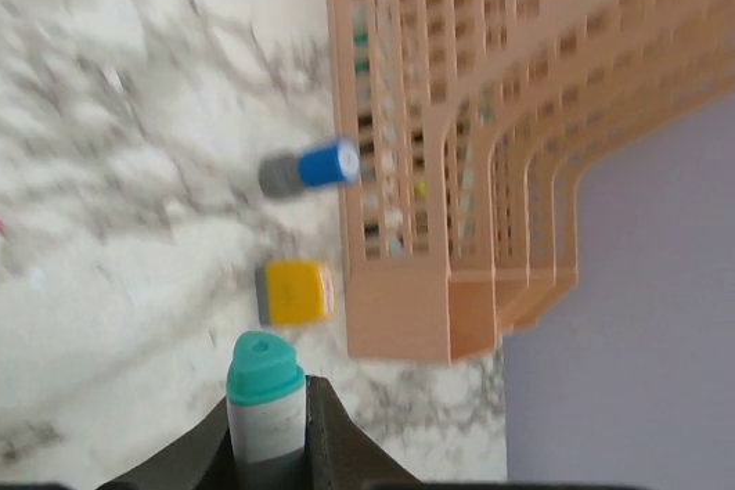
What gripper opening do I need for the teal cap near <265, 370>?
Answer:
Side to side, the width of the teal cap near <265, 370> is about 1.2 cm.
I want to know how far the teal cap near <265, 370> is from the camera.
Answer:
Measured from the camera, the teal cap near <265, 370> is 8.6 cm away.
